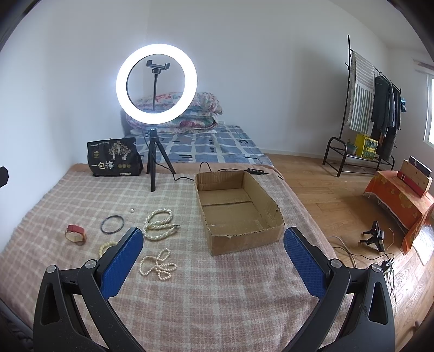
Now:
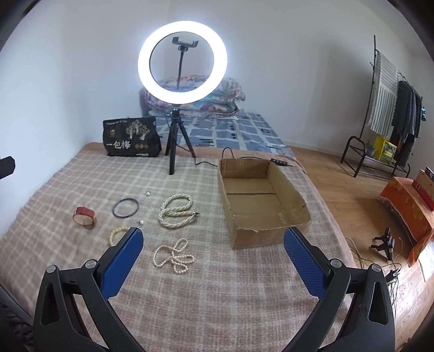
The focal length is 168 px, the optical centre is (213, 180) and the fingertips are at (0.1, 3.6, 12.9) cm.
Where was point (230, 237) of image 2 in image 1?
[209, 245]
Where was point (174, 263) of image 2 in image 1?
[158, 271]
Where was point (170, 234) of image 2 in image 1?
[153, 246]
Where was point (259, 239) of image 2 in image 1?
[234, 244]
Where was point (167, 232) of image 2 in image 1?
[151, 244]
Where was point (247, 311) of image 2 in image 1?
[229, 311]
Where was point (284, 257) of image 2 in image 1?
[261, 259]
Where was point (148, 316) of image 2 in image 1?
[138, 320]
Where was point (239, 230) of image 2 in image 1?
[214, 237]
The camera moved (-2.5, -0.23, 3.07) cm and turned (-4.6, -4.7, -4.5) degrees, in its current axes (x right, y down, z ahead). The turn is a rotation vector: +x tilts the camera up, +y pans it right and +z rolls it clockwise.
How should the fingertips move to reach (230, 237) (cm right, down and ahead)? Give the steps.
Same point in image 1: (209, 245)
Lens distortion: too large to triangulate
Depth by eye: about 30.6 cm
Right of the camera: about 3.3 cm
Down from the camera: about 11.1 cm
Offset = (right, down, depth) - fingertips = (3.3, 11.1, 30.6) - (0.1, 3.6, 12.9) = (3.2, 7.5, 17.7) cm
Between the fingers? no
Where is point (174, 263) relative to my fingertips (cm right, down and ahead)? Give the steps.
Same point in image 1: (158, 271)
Lens distortion: too large to triangulate
Depth by eye: about 25.9 cm
Right of the camera: about -6.8 cm
Down from the camera: about 14.5 cm
Offset = (right, down, depth) - fingertips = (-6.8, 14.5, 25.9) - (0.1, 3.6, 12.9) = (-6.9, 10.9, 13.0) cm
Between the fingers? no
